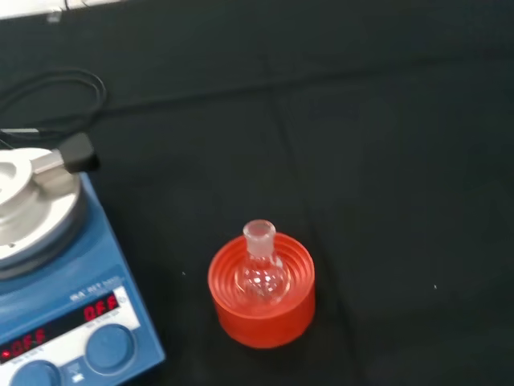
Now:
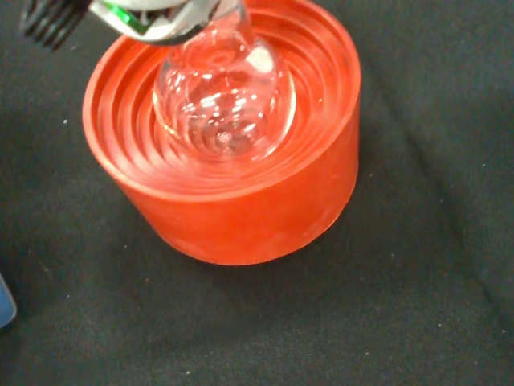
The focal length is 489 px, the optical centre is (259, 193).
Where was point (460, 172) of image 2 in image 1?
[357, 317]
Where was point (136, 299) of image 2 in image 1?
[214, 358]
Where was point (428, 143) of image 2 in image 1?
[346, 303]
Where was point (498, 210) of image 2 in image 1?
[370, 336]
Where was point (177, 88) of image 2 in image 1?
[245, 272]
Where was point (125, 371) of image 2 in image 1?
out of view
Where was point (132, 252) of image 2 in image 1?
[213, 337]
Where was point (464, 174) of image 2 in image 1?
[359, 318]
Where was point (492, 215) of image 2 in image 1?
[367, 337]
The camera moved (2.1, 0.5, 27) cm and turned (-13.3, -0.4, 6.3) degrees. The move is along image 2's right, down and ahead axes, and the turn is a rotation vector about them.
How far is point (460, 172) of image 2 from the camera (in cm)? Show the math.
Match in image 1: (357, 317)
Lens distortion: small
Corrected for the turn = (357, 317) rotated by (13.3, 0.4, -6.3) degrees = (364, 190)
Disparity in x = 364 − 460 = -96 px
Pixels from centre = 364 − 259 = 105 px
Depth = (focal length × move right − pixels from centre × move ahead) ÷ disparity = (489 × 2.1 − 105 × 27) ÷ (-96) = (1026.9 − 2835) ÷ (-96) = -1808.1 ÷ (-96) = 18.8 cm
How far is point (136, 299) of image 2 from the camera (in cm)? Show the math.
Match in image 1: (214, 358)
Lens distortion: small
Corrected for the turn = (214, 358) rotated by (13.3, 0.4, -6.3) degrees = (231, 242)
Disparity in x = 231 − 136 = 95 px
Pixels from centre = 231 − 259 = -28 px
Depth = (focal length × move right − pixels from centre × move ahead) ÷ disparity = (489 × 2.1 − (-28) × 27) ÷ 95 = (1026.9 − (-756)) ÷ 95 = 1782.9 ÷ 95 = 18.8 cm
